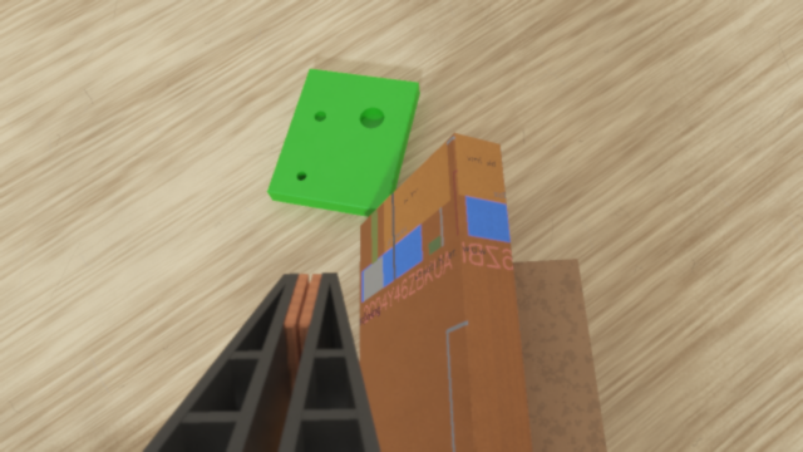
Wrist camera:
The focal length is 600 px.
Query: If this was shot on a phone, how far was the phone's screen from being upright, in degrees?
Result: 66
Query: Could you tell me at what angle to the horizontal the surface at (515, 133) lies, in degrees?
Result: 0
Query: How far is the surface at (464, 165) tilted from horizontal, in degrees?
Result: 31
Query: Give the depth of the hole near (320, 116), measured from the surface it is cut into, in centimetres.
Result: 0.3
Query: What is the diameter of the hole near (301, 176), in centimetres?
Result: 0.5
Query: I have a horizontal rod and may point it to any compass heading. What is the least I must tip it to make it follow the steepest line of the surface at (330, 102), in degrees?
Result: 0
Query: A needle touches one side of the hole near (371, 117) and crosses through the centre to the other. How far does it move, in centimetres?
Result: 1.2
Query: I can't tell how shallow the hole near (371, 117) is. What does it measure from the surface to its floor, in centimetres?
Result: 0.5
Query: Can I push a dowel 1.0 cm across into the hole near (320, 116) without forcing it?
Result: No.
